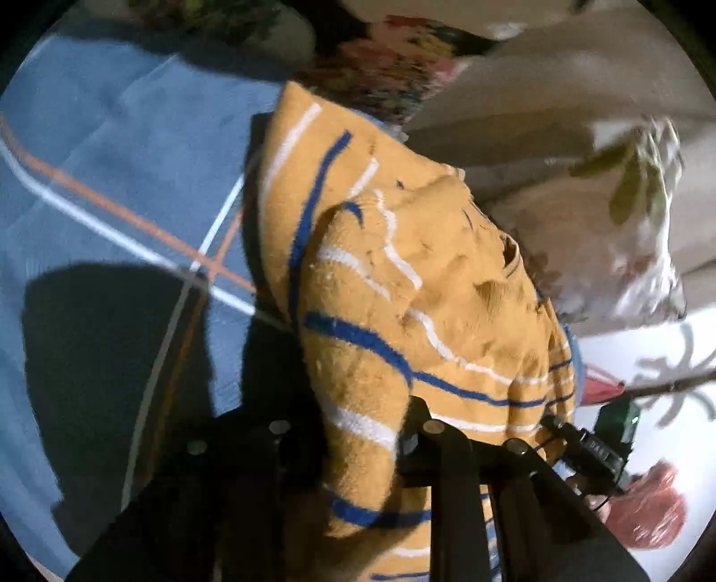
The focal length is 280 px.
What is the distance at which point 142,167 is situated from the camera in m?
0.079

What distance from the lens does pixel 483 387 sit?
6.79 inches

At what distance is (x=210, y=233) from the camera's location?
99 mm

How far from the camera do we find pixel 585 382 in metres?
0.672

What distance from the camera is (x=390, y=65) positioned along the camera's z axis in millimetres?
117

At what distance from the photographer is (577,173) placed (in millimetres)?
171

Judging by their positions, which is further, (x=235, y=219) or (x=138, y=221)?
(x=235, y=219)

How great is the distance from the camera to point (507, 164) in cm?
22.1

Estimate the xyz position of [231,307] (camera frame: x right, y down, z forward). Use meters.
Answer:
(-0.050, 0.003, 0.100)

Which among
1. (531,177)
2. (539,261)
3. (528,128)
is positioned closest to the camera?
(528,128)

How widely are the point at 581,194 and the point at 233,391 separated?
0.305 meters

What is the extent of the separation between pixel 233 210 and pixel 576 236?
1.049ft

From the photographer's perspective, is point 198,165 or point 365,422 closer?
point 365,422

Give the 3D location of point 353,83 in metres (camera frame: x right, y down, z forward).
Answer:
(-0.003, -0.140, 0.136)

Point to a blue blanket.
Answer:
(112, 157)

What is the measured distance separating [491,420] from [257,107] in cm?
25.8

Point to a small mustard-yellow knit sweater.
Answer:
(403, 287)

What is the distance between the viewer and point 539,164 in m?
0.197
